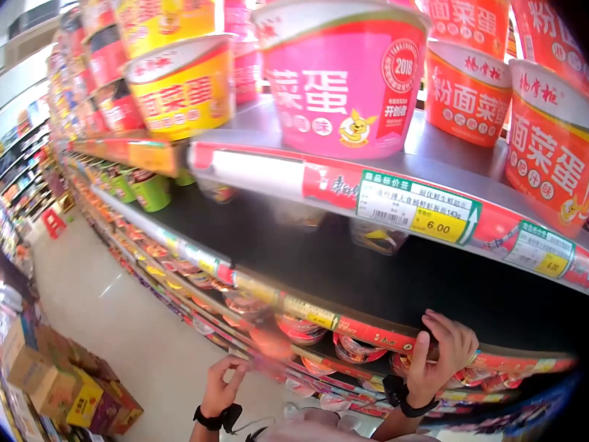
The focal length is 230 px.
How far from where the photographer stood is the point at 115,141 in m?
0.297

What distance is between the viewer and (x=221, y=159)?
0.191 metres

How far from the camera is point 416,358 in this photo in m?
0.219

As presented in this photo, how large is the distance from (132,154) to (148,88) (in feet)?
0.464

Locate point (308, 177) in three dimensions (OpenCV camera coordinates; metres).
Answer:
(0.010, -0.031, 0.161)

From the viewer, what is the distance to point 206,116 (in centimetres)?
21.3

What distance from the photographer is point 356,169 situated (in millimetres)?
145

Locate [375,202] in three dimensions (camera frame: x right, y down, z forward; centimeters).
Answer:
(5.5, -1.2, 14.5)

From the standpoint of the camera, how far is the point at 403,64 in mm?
99

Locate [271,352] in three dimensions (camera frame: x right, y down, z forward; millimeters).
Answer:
(-65, 415, 624)

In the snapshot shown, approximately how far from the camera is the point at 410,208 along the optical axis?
0.135 meters

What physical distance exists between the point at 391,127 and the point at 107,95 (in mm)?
416

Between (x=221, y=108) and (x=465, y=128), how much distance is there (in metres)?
0.287

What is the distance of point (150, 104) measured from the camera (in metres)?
0.180

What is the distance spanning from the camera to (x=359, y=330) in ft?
0.931
